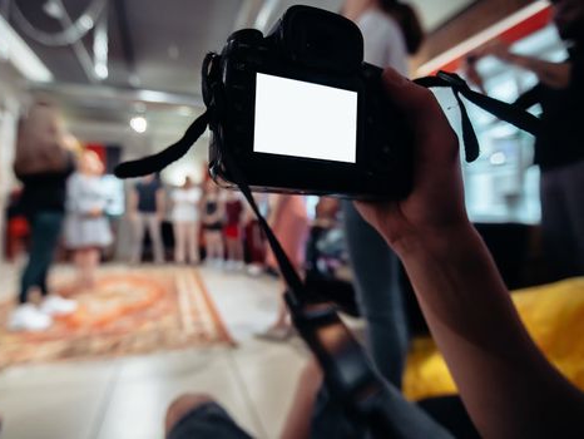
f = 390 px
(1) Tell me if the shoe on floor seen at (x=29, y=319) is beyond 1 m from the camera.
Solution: Yes
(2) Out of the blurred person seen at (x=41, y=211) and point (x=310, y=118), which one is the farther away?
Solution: blurred person seen at (x=41, y=211)
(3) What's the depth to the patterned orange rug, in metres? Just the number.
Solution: 2.79
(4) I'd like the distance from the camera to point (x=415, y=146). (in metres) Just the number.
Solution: 0.63
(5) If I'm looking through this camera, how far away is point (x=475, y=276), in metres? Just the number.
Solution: 0.61
